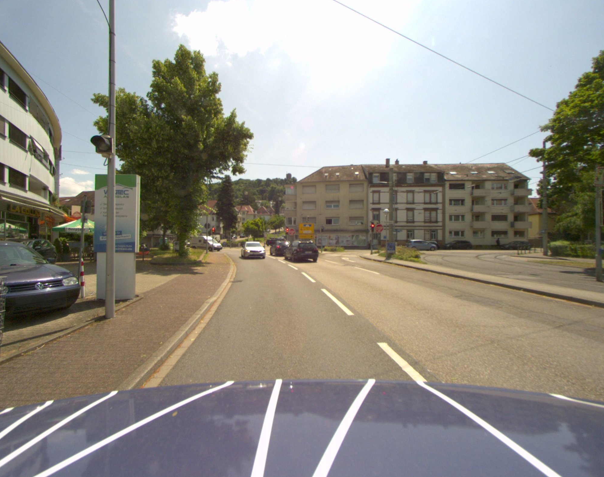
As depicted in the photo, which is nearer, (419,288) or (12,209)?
(419,288)

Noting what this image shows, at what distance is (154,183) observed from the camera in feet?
49.0

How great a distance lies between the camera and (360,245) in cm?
4981

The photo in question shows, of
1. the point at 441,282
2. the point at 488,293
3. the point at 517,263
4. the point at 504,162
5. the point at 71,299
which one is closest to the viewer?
the point at 71,299

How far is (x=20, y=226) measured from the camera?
16.2 metres

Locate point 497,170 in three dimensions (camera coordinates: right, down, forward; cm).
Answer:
(3486, -1212, 5296)

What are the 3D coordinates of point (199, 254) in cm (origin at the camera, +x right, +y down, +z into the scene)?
(-904, 140, 2323)

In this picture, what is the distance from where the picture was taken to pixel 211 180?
18592 millimetres

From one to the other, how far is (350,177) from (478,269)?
36894 mm

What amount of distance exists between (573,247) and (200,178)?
32302 mm

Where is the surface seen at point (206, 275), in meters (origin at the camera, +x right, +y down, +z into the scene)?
(-4.54, 1.72, 12.57)

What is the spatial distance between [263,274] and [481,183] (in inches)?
2057

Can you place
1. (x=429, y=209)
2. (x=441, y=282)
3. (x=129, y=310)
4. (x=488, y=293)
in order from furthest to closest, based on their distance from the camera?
1. (x=429, y=209)
2. (x=441, y=282)
3. (x=488, y=293)
4. (x=129, y=310)

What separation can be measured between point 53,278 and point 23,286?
61 cm

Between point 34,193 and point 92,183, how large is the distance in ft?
71.0

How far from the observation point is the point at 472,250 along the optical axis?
4187 centimetres

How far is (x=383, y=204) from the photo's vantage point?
5002 centimetres

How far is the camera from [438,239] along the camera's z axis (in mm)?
50018

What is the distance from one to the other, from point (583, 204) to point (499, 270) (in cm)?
1952

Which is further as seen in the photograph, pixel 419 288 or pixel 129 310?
pixel 419 288

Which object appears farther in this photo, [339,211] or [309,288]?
[339,211]

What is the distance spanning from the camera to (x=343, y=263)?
19051 millimetres

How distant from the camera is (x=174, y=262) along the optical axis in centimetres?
1562
